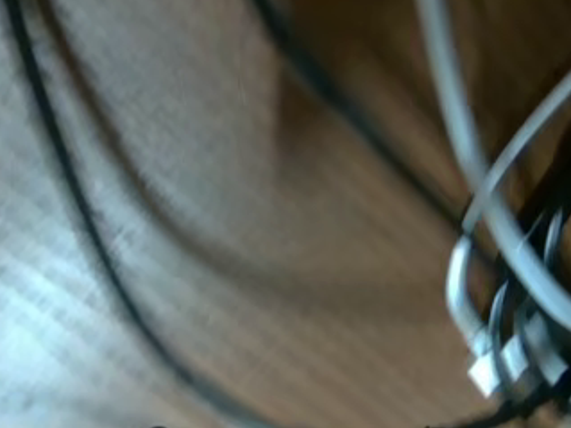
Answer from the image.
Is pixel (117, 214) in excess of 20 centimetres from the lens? no
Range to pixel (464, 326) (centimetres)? 15.7 centimetres
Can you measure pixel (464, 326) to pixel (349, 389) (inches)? 1.5 inches
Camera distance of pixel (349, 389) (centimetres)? 16.5 centimetres
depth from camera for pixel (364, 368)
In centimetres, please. 16.2 centimetres
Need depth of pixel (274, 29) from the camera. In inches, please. 4.7 inches
